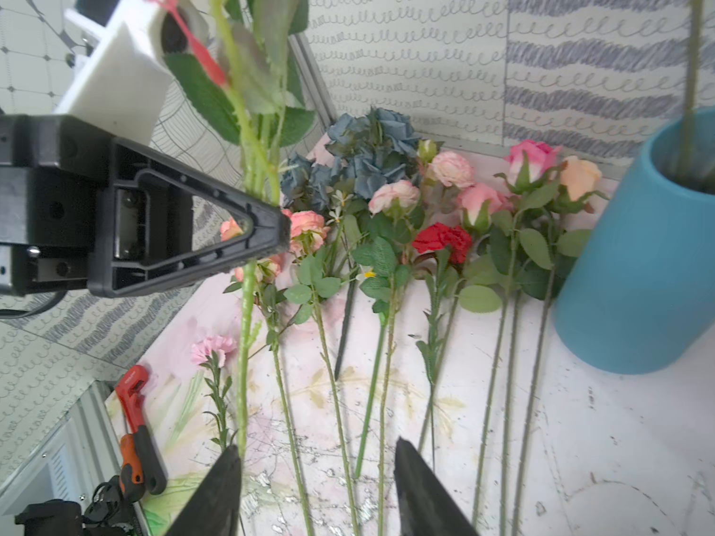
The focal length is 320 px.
1. Sweeping your eyes across the image from right to left, which do you reach first, the pink flower seen at 401,190 or the salmon-pink rose seen at 581,174?
the salmon-pink rose
2. In image coordinates where x increases rightward, what sign, negative or positive, does the horizontal displacement from the pink flower seen at 401,190 to the salmon-pink rose seen at 581,174 have?
positive
3. Which of the red carnation seen at 439,235 or the blue vase seen at 680,247 would come nearer the other if slid rightward in the camera's view?
the red carnation
4. If this image were spun half a turn, would the gripper appear left of the red carnation seen at 439,235?
no
